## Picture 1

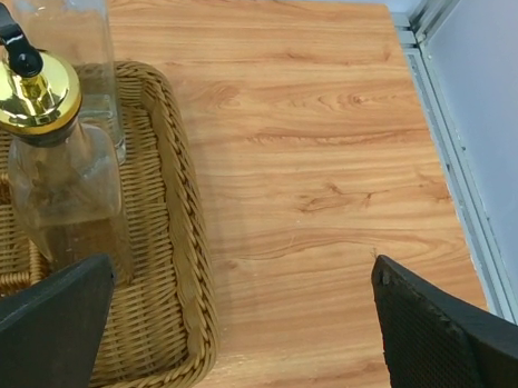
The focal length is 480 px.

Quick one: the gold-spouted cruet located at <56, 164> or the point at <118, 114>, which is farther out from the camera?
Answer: point at <118, 114>
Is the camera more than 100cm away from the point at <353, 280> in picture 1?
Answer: No
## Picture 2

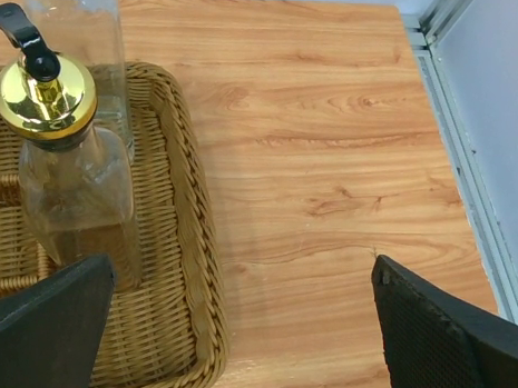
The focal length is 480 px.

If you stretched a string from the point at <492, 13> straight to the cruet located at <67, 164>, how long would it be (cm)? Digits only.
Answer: 56.3
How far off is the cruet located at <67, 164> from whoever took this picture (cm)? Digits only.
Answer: 20.1
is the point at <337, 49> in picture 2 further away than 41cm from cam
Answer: Yes
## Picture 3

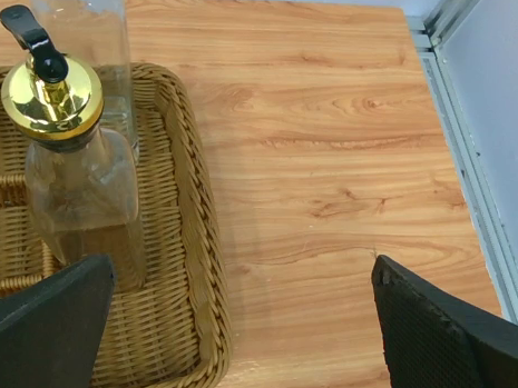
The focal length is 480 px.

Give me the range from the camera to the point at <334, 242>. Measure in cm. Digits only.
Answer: 47.7
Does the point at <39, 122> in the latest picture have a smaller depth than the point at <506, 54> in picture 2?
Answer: Yes
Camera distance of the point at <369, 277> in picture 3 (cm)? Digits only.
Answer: 47.0
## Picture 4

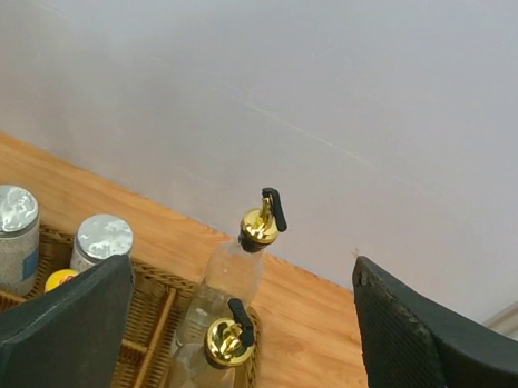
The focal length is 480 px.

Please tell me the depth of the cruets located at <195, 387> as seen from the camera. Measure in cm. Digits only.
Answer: 36.9
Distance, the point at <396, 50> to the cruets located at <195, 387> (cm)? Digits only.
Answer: 39.2
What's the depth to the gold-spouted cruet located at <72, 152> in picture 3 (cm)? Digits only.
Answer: 19.4
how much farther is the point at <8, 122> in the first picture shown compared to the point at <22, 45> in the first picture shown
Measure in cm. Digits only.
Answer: 2.9
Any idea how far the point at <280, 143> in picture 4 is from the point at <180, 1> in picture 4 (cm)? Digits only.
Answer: 20.9
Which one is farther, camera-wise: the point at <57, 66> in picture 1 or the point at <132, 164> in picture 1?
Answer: point at <132, 164> in picture 1
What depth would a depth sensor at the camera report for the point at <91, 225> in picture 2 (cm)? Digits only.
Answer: 24.2
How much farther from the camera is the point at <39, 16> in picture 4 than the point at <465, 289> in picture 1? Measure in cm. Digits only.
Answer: 8.6
